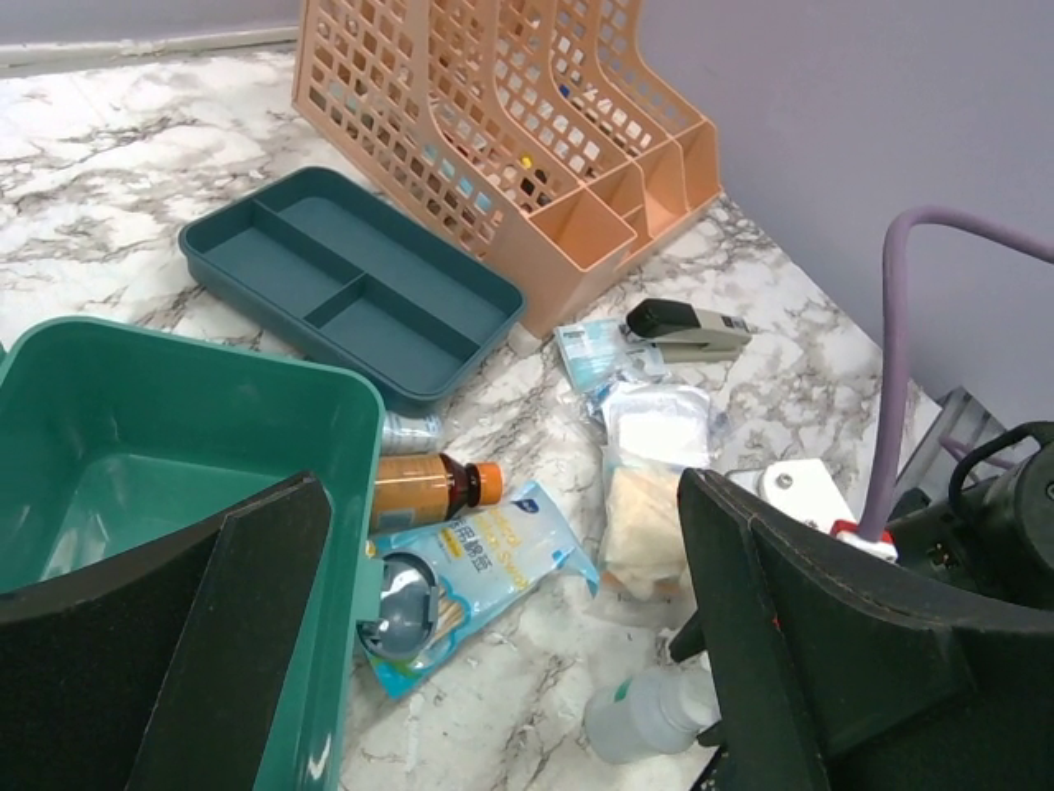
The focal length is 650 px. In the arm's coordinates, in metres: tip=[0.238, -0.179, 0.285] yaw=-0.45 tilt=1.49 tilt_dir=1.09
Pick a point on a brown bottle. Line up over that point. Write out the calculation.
Brown bottle: at (422, 490)
Going straight down, the gripper lands at: (379, 653)
Error right in the image ≈ 0.024 m
Error up in the image ≈ 0.114 m
Image right, in the arm's axes = (cos(yaw), sin(yaw)) = (cos(-0.45), sin(-0.45)) = (0.900, -0.435)
Image up, in the arm's axes = (-sin(yaw), cos(yaw)) = (0.435, 0.900)
Move = error right · image right + error up · image up = 0.024 · (0.900, -0.435) + 0.114 · (0.435, 0.900) = (0.071, 0.092) m
Target = tip + move = (0.238, -0.179) + (0.071, 0.092) = (0.309, -0.087) m
Length of the move = √(0.071² + 0.092²) = 0.116 m
Lined up already (within 0.02 m)? 0.116 ≥ 0.02, so no
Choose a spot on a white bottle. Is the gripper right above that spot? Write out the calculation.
White bottle: at (652, 716)
Going straight down, the gripper lands at: (379, 653)
Error right in the image ≈ 0.156 m
Error up in the image ≈ -0.009 m
Image right, in the arm's axes = (cos(yaw), sin(yaw)) = (cos(-0.45), sin(-0.45)) = (0.900, -0.435)
Image up, in the arm's axes = (-sin(yaw), cos(yaw)) = (0.435, 0.900)
Move = error right · image right + error up · image up = 0.156 · (0.900, -0.435) + (-0.009) · (0.435, 0.900) = (0.136, -0.076) m
Target = tip + move = (0.238, -0.179) + (0.136, -0.076) = (0.374, -0.255) m
Length of the move = √(0.136² + (-0.076)²) = 0.156 m
Lined up (within 0.02 m)? 0.156 ≥ 0.02, so no
